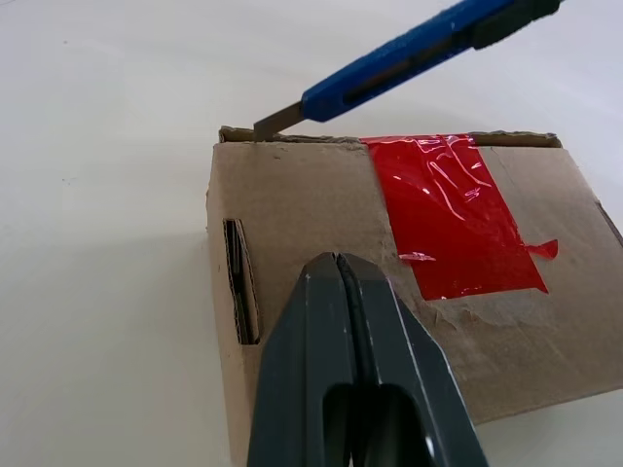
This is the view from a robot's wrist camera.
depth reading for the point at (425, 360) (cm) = 6.1
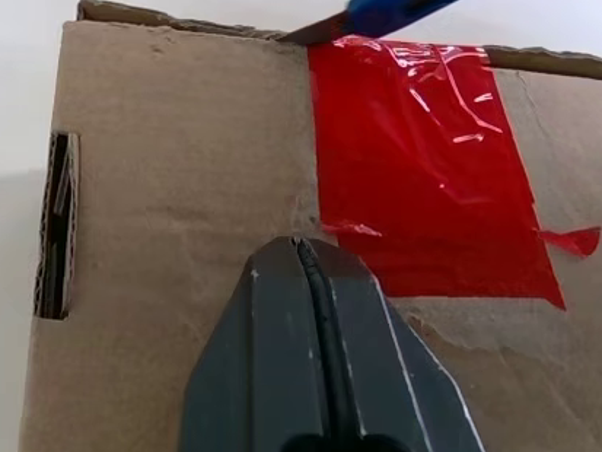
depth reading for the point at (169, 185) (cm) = 10.2
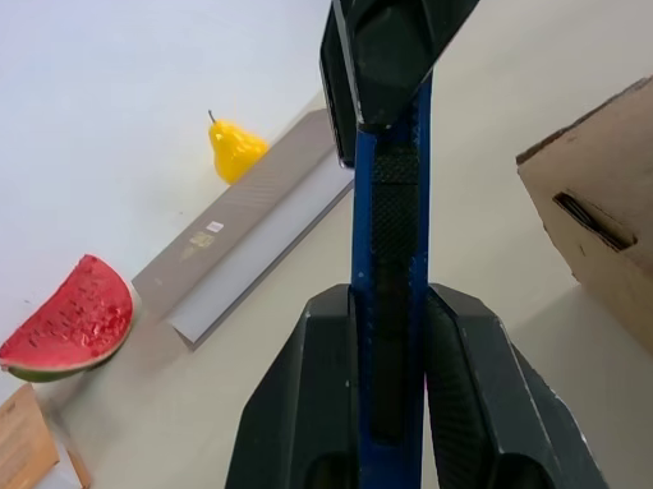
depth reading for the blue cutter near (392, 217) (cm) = 8.8
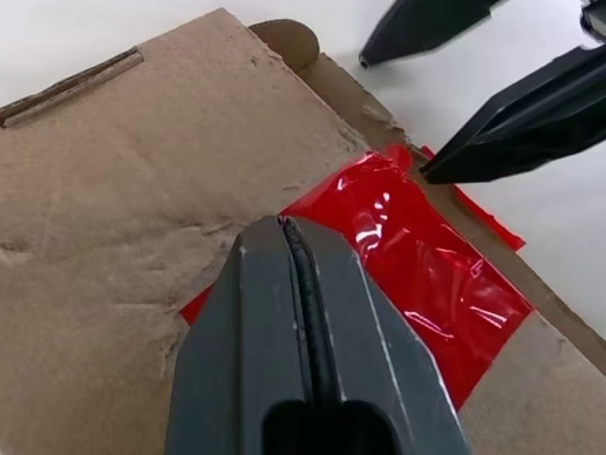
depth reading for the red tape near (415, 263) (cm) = 11.1
